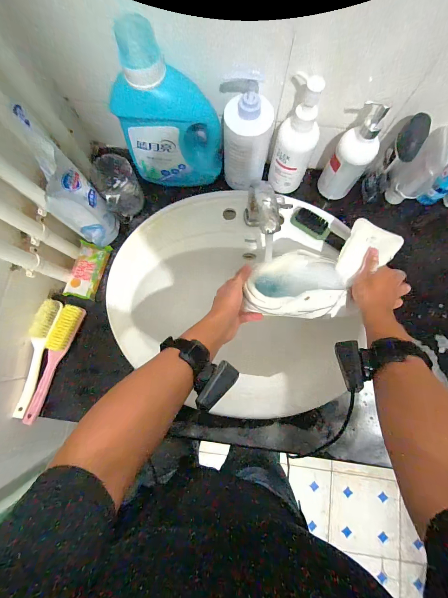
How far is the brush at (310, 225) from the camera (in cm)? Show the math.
Edges: (293, 212), (328, 235)
Physical size across the line of sight ≈ 8.5 cm
Size in the image = √((328 - 293)² + (235 - 212)²) = 42 px
Focal length ≈ 270 px
Distance from the camera = focal length · physical size / size in the image = 270 · 8.5 / 42 = 54.6 cm
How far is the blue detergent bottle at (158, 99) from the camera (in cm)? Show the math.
Edges: (121, 15), (195, 185)
Physical size across the line of sight ≈ 32.3 cm
Size in the image = √((195 - 121)² + (185 - 15)²) = 185 px
Distance from the camera = focal length · physical size / size in the image = 270 · 32.3 / 185 = 47.1 cm
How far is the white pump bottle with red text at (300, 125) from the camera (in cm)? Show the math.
Edges: (315, 74), (281, 194)
Physical size across the line of sight ≈ 21.8 cm
Size in the image = √((315 - 281)² + (194 - 74)²) = 125 px
Distance from the camera = focal length · physical size / size in the image = 270 · 21.8 / 125 = 47.1 cm
